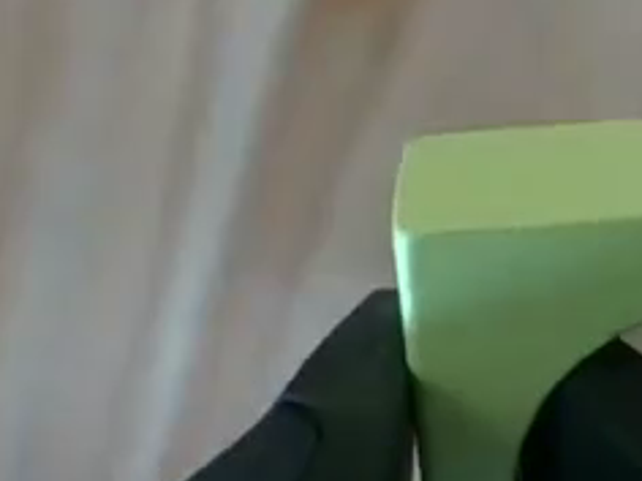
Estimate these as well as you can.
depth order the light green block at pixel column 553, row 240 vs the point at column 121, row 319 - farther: the point at column 121, row 319
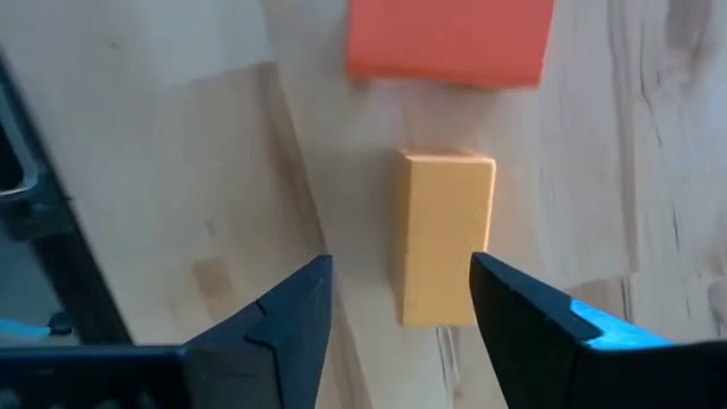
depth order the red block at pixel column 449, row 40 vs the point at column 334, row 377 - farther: the point at column 334, row 377
